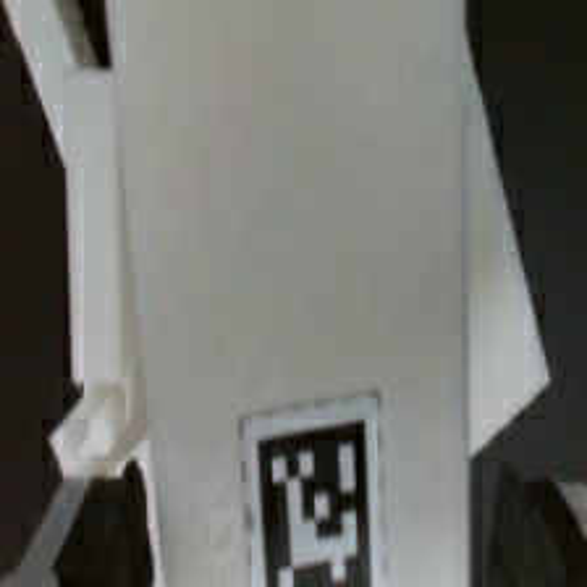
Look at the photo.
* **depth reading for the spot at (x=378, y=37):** 69 mm
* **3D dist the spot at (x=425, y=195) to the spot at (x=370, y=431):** 26 mm
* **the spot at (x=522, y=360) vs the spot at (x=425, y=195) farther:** The spot at (x=522, y=360)
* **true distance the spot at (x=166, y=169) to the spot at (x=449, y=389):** 55 mm
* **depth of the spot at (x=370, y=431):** 76 mm
